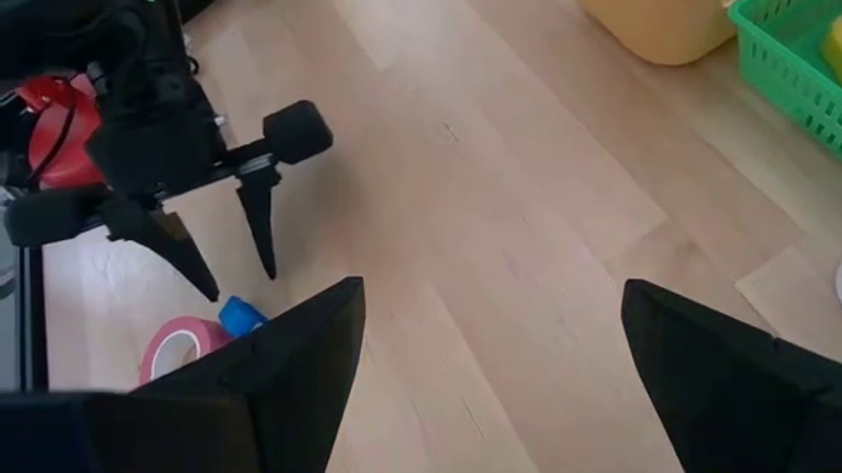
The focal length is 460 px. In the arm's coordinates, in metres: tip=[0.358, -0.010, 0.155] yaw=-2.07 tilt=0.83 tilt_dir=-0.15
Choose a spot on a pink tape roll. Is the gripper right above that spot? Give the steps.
Pink tape roll: at (189, 335)
Where the gripper would land: (581, 367)
Offset right in the image ≈ -0.265 m
Offset up in the image ≈ 0.026 m
Image right, in the arm's axes = (cos(yaw), sin(yaw)) = (cos(-2.07), sin(-2.07)) = (-0.479, -0.878)
Image up, in the arm's axes = (-sin(yaw), cos(yaw)) = (0.878, -0.479)
Move = offset right × image right + offset up × image up = -0.265 × (-0.479, -0.878) + 0.026 × (0.878, -0.479) = (0.150, 0.220) m
Goal = tip + move = (0.358, -0.010) + (0.150, 0.220) = (0.508, 0.210) m
Distance to move = √(0.150² + 0.220²) = 0.266 m
Lined up (within 0.02 m)? 0.266 ≥ 0.02, so no
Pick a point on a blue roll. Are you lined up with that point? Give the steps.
Blue roll: at (243, 319)
Where the gripper would land: (581, 367)
Offset right in the image ≈ -0.221 m
Offset up in the image ≈ 0.036 m
Image right, in the arm's axes = (cos(yaw), sin(yaw)) = (cos(-2.07), sin(-2.07)) = (-0.479, -0.878)
Image up, in the arm's axes = (-sin(yaw), cos(yaw)) = (0.878, -0.479)
Move = offset right × image right + offset up × image up = -0.221 × (-0.479, -0.878) + 0.036 × (0.878, -0.479) = (0.137, 0.177) m
Goal = tip + move = (0.358, -0.010) + (0.137, 0.177) = (0.495, 0.167) m
Distance to move = √(0.137² + 0.177²) = 0.224 m
Lined up (within 0.02 m)? 0.224 ≥ 0.02, so no
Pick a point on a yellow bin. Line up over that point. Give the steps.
Yellow bin: at (671, 23)
Where the gripper would land: (581, 367)
Offset right in the image ≈ 0.073 m
Offset up in the image ≈ 0.178 m
Image right, in the arm's axes = (cos(yaw), sin(yaw)) = (cos(-2.07), sin(-2.07)) = (-0.479, -0.878)
Image up, in the arm's axes = (-sin(yaw), cos(yaw)) = (0.878, -0.479)
Move = offset right × image right + offset up × image up = 0.073 × (-0.479, -0.878) + 0.178 × (0.878, -0.479) = (0.121, -0.149) m
Goal = tip + move = (0.358, -0.010) + (0.121, -0.149) = (0.479, -0.159) m
Distance to move = √(0.121² + (-0.149)²) = 0.192 m
Lined up to begin with (within 0.02 m)? 0.192 ≥ 0.02, so no
